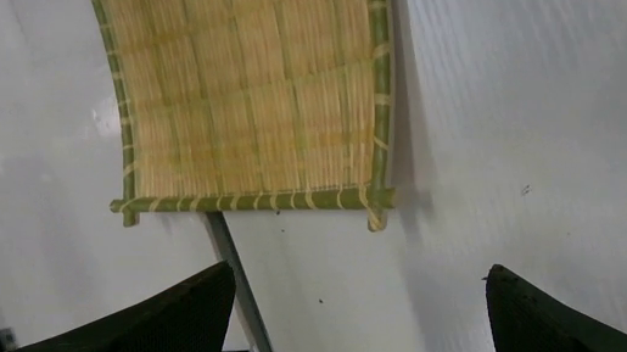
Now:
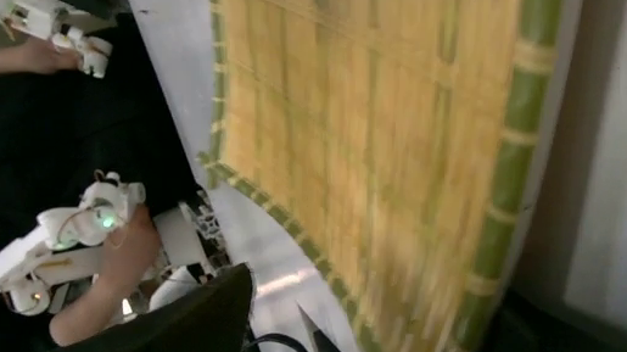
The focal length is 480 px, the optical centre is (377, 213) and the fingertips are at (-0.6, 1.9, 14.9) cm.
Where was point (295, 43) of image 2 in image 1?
[208, 49]
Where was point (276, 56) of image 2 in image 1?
[189, 71]
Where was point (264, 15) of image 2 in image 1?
[174, 49]
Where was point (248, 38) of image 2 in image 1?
[158, 77]
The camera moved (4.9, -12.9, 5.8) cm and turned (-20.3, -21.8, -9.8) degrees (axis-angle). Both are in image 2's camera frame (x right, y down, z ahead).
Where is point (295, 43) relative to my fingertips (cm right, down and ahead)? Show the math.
In image 1: (208, 49)
Lens distortion: small
With the camera's turn undone = (208, 49) rotated by (20.3, 21.8, 9.8) degrees = (434, -179)
Disparity in y = -179 − 43 = -222 px
Pixels from centre = -179 − 213 = -392 px
Depth = (focal length × move down − pixels from centre × move ahead) / disparity = (480 × (-12.9) − (-392) × 5.8) / (-222) = (-6192 − (-2273.6)) / (-222) = -3918.4 / (-222) = 17.7 cm
Right of the camera = (x − centre x) × depth / focal length = (295 − 377) × 17.7 / 480 = -3.0 cm
Down from the camera = (y − centre y) × depth / focal length = (43 − 213) × 17.7 / 480 = -6.3 cm
Offset = (right, down, depth) − fingertips = (-3.0, -6.3, 17.7) − (-0.6, 1.9, 14.9) = (-2.4, -8.2, 2.8) cm
Between the fingers? no
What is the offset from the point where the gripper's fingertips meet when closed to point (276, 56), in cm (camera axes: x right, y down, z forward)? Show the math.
In image 1: (189, 71)
Lens distortion: small
With the camera's turn undone = (189, 71) rotated by (20.3, 21.8, 9.8) degrees = (410, -148)
Disparity in y = -148 − 56 = -204 px
Pixels from centre = -148 − 213 = -361 px
Depth = (focal length × move down − pixels from centre × move ahead) / disparity = (480 × (-12.9) − (-361) × 5.8) / (-204) = (-6192 − (-2093.8)) / (-204) = -4098.2 / (-204) = 20.1 cm
Right of the camera = (x − centre x) × depth / focal length = (276 − 377) × 20.1 / 480 = -4.2 cm
Down from the camera = (y − centre y) × depth / focal length = (56 − 213) × 20.1 / 480 = -6.6 cm
Offset = (right, down, depth) − fingertips = (-4.2, -6.6, 20.1) − (-0.6, 1.9, 14.9) = (-3.6, -8.5, 5.2) cm
Between the fingers? no
